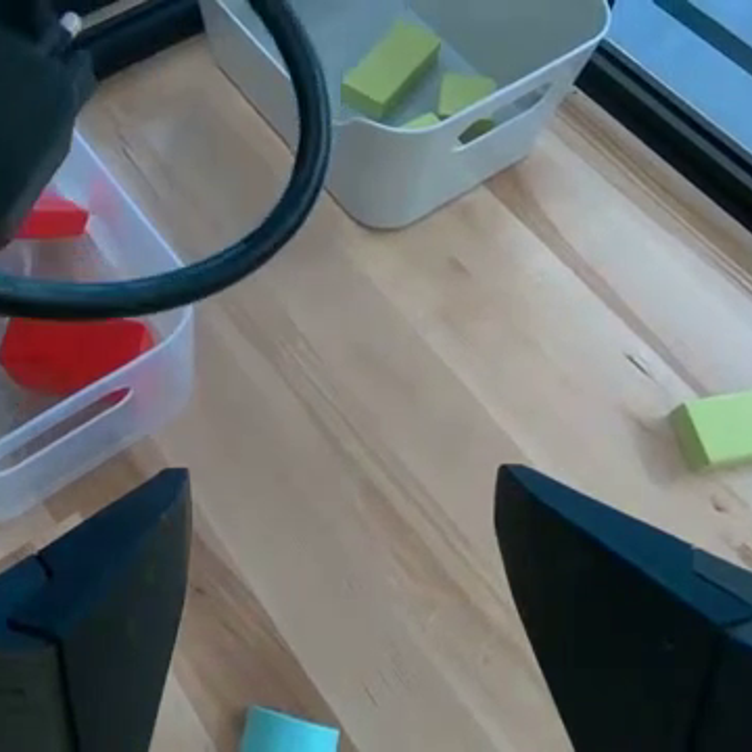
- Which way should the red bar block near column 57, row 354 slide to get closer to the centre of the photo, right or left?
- right
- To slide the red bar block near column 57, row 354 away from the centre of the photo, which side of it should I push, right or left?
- right
